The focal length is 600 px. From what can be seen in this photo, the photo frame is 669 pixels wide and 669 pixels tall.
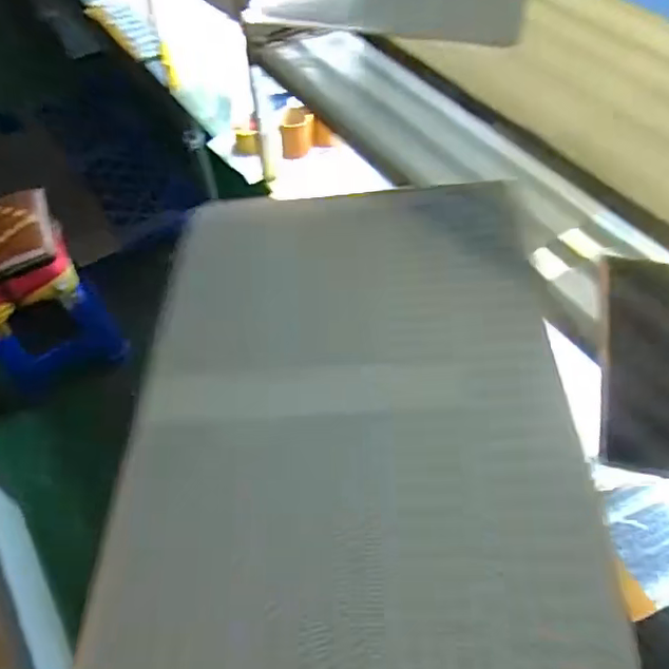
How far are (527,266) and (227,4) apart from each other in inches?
30.64

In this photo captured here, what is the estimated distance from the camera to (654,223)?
1.808 ft

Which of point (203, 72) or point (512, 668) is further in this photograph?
point (203, 72)

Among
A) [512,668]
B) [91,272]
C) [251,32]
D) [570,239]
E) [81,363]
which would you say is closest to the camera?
[512,668]

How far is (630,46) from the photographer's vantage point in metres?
0.690

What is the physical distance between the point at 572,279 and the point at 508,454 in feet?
1.096

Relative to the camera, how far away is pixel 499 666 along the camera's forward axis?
1.384 feet

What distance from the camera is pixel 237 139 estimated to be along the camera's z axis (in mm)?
1469

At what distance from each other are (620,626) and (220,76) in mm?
1510

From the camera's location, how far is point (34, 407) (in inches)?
72.92

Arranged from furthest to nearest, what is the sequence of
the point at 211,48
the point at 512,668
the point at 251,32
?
the point at 211,48 → the point at 251,32 → the point at 512,668

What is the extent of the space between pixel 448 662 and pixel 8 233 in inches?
63.94

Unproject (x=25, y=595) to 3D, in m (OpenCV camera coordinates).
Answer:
(-0.632, 0.534, 1.220)

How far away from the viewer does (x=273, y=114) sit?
1381 millimetres

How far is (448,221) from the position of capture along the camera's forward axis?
75.2 cm

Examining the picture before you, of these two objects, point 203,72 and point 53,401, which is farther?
point 53,401

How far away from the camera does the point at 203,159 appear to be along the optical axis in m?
1.783

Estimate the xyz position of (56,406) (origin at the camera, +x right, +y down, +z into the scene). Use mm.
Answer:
(-883, 229, 1892)

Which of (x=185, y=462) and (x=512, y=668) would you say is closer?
(x=512, y=668)

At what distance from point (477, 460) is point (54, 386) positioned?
5.531 ft

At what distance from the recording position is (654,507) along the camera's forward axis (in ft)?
2.793

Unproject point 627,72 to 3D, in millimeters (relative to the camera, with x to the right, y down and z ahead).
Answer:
(327, -292, 665)

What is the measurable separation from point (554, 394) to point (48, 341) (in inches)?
66.73
